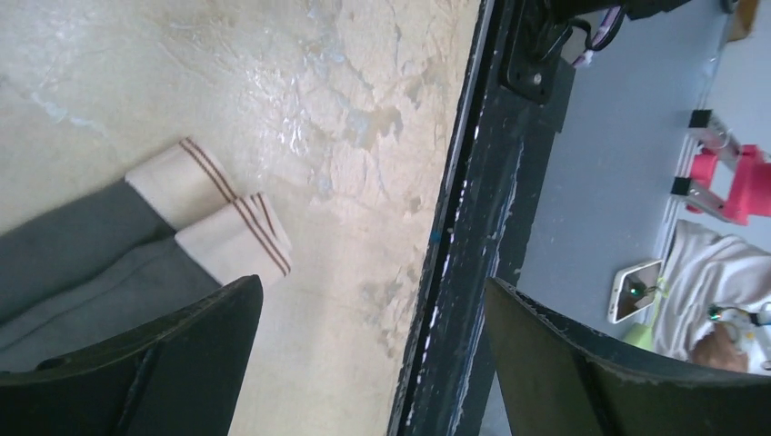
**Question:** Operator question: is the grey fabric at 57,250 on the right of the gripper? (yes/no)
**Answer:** No.

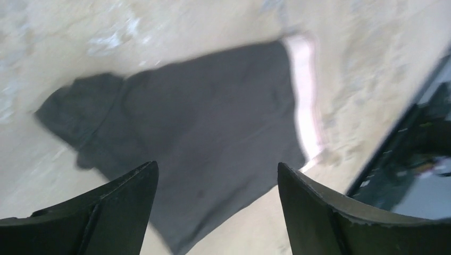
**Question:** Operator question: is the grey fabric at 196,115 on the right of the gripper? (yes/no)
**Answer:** No.

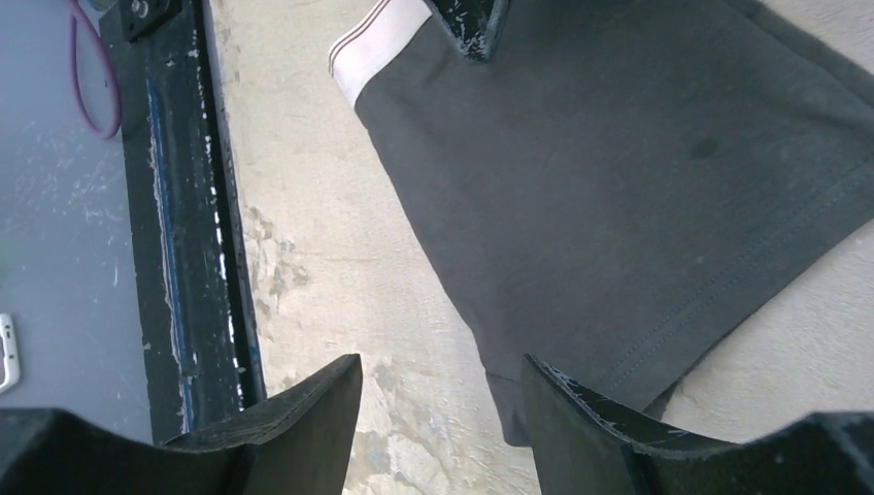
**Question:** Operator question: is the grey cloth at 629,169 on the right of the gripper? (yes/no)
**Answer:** Yes.

